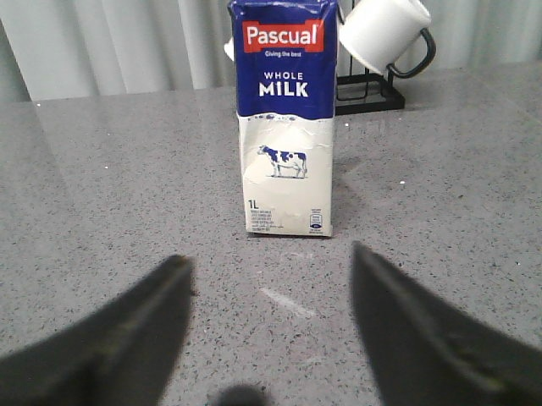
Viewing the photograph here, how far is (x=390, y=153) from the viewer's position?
19.02 inches

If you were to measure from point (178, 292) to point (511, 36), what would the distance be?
80.8cm

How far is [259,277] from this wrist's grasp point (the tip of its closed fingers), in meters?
0.214

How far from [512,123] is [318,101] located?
0.358m

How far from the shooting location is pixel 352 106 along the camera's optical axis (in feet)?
1.938

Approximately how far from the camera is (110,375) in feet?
0.202

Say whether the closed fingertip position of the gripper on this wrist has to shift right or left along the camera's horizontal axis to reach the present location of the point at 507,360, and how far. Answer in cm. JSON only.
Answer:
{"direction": "right", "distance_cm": 3.5}

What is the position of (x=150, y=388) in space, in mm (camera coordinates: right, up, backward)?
(-23, -39, -81)

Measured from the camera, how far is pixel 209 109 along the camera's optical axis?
646mm

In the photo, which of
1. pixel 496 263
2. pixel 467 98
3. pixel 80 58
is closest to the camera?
pixel 496 263

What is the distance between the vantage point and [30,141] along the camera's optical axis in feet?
1.935

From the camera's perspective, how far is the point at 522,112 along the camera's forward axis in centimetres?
55.7

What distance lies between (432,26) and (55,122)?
0.625m

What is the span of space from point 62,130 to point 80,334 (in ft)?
2.028

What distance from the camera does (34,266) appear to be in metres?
0.359

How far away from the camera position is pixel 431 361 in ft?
0.220

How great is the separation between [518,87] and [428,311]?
674mm

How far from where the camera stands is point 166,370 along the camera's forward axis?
9.2cm

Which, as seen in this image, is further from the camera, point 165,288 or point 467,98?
point 467,98

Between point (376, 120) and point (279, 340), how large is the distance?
1.230 feet

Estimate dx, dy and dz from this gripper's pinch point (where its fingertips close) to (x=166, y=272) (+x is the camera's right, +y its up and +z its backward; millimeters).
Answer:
(-25, 12, 17)

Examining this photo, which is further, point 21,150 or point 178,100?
point 178,100

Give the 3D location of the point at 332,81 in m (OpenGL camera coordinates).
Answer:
(0.042, 0.073, -0.290)

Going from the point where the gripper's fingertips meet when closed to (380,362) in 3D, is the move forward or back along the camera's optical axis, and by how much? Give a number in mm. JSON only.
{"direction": "back", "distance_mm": 20}

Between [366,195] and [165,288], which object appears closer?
[165,288]

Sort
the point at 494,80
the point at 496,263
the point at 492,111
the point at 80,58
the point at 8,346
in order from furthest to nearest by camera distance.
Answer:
1. the point at 80,58
2. the point at 494,80
3. the point at 492,111
4. the point at 496,263
5. the point at 8,346

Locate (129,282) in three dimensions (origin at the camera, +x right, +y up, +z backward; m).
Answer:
(-0.113, -0.077, -0.334)
